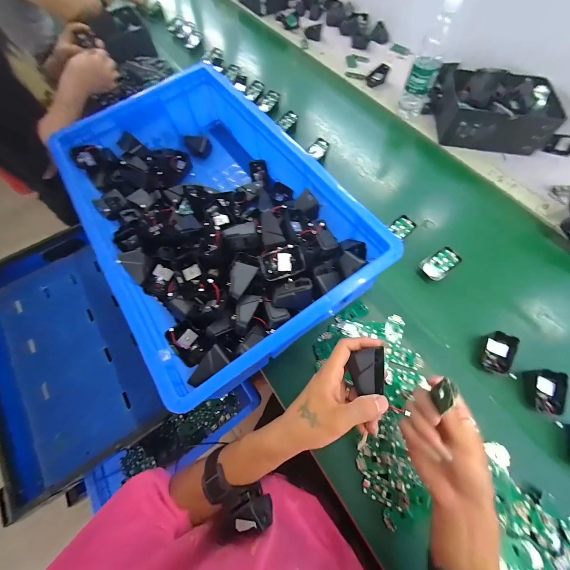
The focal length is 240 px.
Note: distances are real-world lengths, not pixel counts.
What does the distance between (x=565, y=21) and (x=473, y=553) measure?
44.13 inches

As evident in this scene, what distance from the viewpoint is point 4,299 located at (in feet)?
2.246

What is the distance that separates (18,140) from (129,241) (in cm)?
51.2

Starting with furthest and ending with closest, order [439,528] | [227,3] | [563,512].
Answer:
[227,3] > [563,512] > [439,528]

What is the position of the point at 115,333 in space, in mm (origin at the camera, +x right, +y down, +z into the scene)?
(-482, 137, 684)

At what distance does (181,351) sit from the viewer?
0.389m

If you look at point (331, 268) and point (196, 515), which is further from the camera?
point (331, 268)

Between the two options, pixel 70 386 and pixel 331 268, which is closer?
pixel 331 268

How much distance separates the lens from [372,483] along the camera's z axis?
0.371 meters

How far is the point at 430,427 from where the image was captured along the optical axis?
26.9cm

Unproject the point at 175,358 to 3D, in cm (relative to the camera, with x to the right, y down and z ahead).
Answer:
(-16.8, 11.4, 37.1)

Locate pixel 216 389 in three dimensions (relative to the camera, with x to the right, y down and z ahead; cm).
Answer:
(-8.8, 13.4, 31.1)

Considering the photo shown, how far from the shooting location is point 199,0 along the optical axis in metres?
1.423

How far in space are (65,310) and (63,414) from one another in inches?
12.32

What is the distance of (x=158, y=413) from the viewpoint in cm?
54.0

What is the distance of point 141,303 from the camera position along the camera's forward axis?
37.6 cm

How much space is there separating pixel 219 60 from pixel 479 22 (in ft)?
2.726

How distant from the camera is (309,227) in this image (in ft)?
1.430

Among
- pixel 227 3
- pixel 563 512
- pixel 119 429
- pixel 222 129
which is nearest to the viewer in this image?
pixel 563 512

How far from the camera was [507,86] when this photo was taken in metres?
0.637

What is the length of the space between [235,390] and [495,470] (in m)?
0.571

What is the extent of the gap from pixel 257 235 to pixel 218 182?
0.290m

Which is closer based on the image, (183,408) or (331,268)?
(183,408)
